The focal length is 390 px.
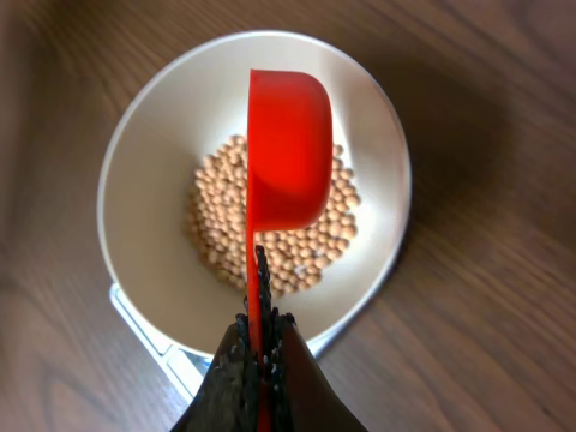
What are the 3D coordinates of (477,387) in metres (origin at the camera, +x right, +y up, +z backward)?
(0.111, -0.101, -0.241)

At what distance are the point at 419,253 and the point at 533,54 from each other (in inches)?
5.71

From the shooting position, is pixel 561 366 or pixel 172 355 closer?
pixel 561 366

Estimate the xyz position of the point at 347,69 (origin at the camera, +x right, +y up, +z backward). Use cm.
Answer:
(2.7, 6.9, -18.6)

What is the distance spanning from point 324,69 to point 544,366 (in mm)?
206

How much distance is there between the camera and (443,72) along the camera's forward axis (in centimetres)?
27.4

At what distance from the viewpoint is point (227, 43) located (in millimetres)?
209

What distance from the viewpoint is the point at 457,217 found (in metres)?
0.26

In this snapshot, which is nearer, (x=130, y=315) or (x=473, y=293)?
(x=473, y=293)

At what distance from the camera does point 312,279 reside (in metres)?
0.23

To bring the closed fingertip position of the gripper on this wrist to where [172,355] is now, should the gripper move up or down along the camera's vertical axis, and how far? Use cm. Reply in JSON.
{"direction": "down", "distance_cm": 7.0}

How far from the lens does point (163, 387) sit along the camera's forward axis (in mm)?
297

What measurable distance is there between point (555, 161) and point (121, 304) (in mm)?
318

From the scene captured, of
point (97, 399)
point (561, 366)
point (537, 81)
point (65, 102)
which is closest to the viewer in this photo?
point (561, 366)

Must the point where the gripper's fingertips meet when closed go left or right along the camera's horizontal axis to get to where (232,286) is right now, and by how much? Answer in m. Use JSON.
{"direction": "left", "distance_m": 0.027}

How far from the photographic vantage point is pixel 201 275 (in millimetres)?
248

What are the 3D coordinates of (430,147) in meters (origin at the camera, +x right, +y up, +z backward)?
(0.094, 0.046, -0.269)

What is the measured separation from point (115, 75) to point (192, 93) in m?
0.18

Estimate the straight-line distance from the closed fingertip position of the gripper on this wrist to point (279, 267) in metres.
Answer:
0.15

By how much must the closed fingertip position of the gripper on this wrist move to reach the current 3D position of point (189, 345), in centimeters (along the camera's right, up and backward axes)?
(-3.9, -2.8, -9.0)

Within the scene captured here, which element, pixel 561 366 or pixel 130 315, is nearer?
pixel 561 366

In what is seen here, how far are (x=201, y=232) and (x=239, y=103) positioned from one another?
3.47 inches

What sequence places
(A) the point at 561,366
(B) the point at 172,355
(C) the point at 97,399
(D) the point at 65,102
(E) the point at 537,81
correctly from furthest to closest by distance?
1. (D) the point at 65,102
2. (C) the point at 97,399
3. (B) the point at 172,355
4. (E) the point at 537,81
5. (A) the point at 561,366

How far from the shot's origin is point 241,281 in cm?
24.5

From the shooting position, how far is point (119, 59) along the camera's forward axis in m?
0.36

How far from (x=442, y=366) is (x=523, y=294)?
0.06 meters

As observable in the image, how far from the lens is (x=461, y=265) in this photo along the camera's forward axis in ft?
0.83
